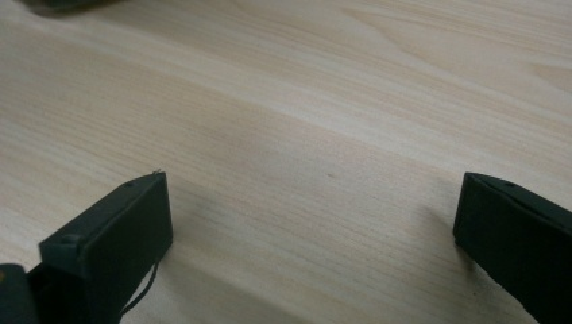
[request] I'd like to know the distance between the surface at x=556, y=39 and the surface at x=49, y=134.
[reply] 224 millimetres
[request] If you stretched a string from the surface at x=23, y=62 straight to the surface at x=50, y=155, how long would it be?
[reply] 56 millimetres
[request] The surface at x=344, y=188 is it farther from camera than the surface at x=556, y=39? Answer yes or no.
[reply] No
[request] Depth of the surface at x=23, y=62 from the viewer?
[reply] 132 millimetres
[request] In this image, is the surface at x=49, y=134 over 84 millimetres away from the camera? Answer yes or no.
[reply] Yes
